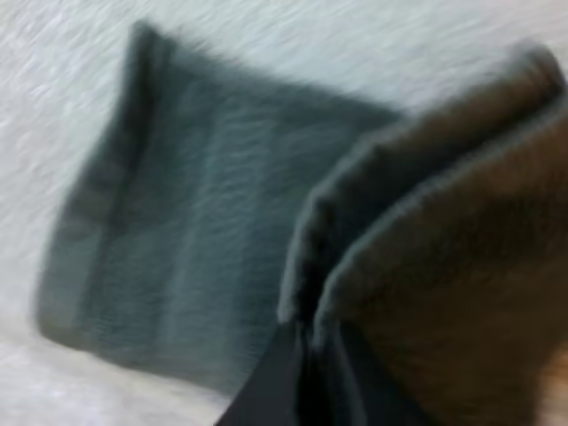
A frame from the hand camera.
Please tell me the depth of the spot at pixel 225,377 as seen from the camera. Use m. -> Looks like 0.17 m.
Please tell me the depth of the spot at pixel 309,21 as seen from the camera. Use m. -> Looks like 0.22 m.
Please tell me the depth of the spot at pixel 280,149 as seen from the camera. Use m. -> Looks like 0.16 m.
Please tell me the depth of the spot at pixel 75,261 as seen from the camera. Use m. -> Looks like 0.18 m.
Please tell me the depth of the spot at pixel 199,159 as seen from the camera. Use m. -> Looks like 0.17 m.
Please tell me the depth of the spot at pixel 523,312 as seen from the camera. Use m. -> Looks like 0.15 m.
